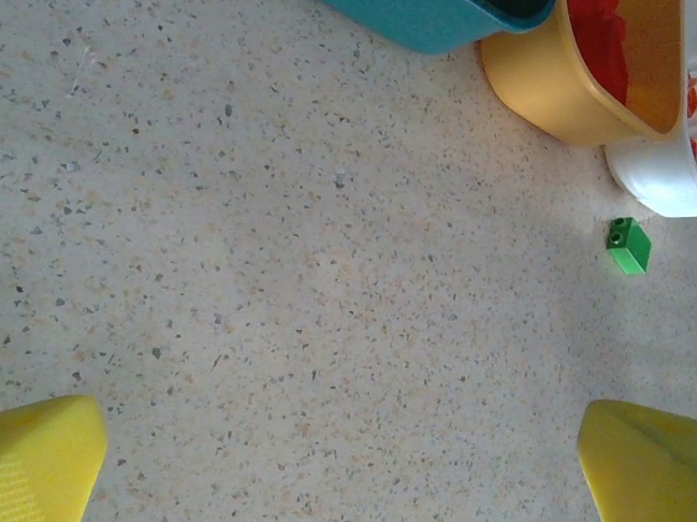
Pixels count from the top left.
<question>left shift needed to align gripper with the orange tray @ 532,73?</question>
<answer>No</answer>
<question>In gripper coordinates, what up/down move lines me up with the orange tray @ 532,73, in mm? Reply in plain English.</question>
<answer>The TCP, moving up or down in the gripper's own frame to center on the orange tray @ 532,73, needs to go 35 millimetres up.</answer>
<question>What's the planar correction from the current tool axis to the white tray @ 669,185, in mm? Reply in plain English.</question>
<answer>Aligning the claw with the white tray @ 669,185 in gripper coordinates takes 248 millimetres to the right and 51 millimetres down.</answer>
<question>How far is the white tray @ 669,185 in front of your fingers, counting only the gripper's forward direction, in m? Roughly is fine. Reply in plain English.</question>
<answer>The white tray @ 669,185 lies ahead of the gripper tips, along the gripper axis, by 0.28 metres.</answer>
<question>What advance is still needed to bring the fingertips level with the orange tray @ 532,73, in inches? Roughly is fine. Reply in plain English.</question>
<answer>Along the tool axis, the orange tray @ 532,73 sits beyond the tool tip by 9 inches.</answer>
